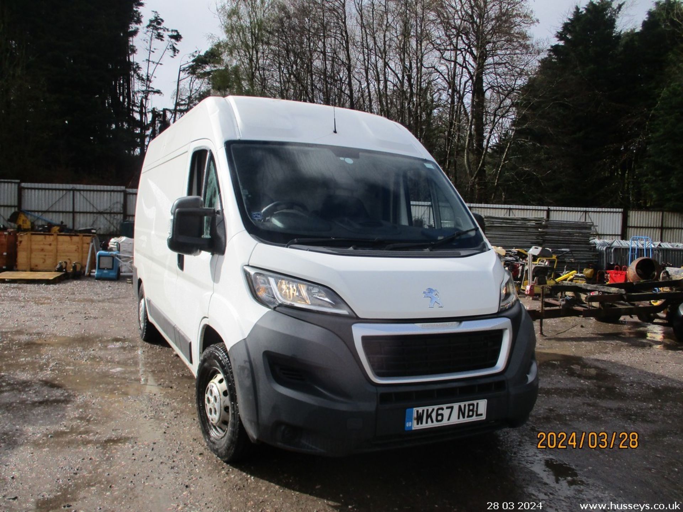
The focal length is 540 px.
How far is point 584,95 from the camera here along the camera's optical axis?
34.6 m

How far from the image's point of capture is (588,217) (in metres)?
24.5

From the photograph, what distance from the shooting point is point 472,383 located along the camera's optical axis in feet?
10.4

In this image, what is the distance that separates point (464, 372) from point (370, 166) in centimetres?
175

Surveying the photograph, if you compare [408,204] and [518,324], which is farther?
[408,204]

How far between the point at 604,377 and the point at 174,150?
5.35 meters

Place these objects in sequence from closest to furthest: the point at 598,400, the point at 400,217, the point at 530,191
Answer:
the point at 400,217
the point at 598,400
the point at 530,191

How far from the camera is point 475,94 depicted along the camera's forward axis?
27484mm

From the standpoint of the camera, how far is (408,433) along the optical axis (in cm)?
302

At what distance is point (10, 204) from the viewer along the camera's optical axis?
82.5 feet

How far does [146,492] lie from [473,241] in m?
2.69

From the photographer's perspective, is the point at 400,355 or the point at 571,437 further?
the point at 571,437

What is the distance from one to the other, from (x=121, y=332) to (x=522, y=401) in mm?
6231

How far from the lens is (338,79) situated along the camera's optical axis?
30859mm

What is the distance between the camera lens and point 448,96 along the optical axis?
28.6 meters

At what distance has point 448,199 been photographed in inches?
168

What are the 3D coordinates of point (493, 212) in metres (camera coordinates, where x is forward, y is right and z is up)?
(23.81, 6.70, 1.90)

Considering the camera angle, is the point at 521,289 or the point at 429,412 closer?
the point at 429,412

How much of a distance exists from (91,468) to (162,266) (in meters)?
2.27

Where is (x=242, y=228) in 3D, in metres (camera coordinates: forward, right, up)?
(3.40, -0.62, 0.17)

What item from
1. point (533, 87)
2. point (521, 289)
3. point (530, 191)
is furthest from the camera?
point (530, 191)

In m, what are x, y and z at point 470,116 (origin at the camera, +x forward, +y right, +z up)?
(27.89, 6.62, 7.17)

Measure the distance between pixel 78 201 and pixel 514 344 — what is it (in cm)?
2636
